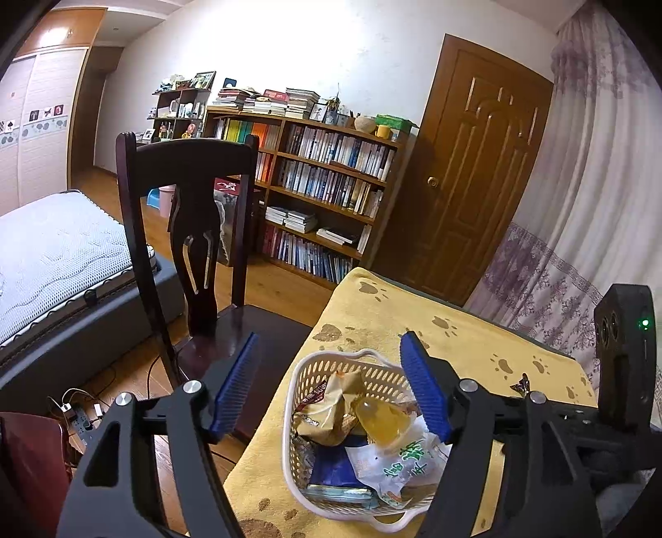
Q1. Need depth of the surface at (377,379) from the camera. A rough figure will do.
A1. roughly 26 centimeters

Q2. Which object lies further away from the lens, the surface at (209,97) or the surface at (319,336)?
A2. the surface at (209,97)

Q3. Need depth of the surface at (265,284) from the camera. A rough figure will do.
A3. roughly 170 centimeters

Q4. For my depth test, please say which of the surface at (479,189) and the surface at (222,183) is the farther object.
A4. the surface at (222,183)

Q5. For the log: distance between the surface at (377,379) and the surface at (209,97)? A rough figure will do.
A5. roughly 270 centimeters

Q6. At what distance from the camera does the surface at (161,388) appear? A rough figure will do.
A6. roughly 81 centimeters

